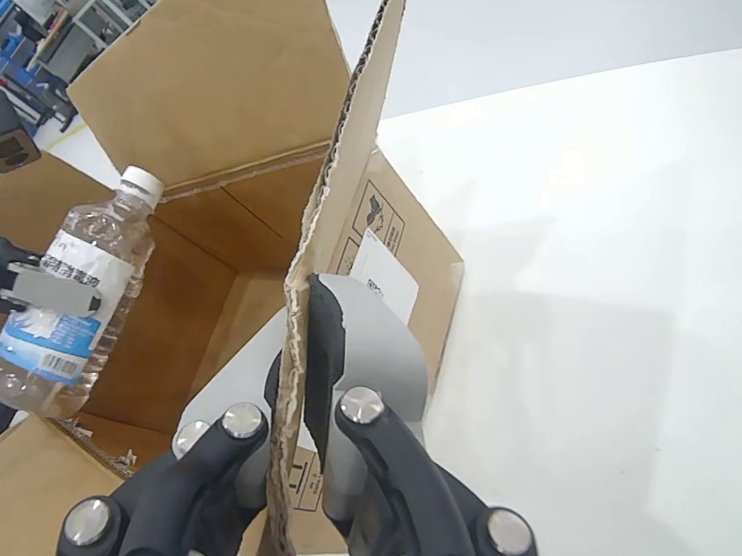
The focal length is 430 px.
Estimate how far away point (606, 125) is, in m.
0.329
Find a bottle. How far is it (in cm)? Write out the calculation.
Position in the image: (47, 362)
Edges: (21, 409), (143, 170)
Apparent size = sqrt((143 - 21)**2 + (409 - 170)**2) = 268 px
Physical size ~ 18.1 cm
Depth = focal length * physical size / apparent size = 430 * 18.1 / 268 = 29.0 cm
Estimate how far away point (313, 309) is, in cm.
11.5
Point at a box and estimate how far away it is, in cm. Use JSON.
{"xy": [231, 91], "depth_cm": 25.6}
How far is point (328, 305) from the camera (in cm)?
10.8
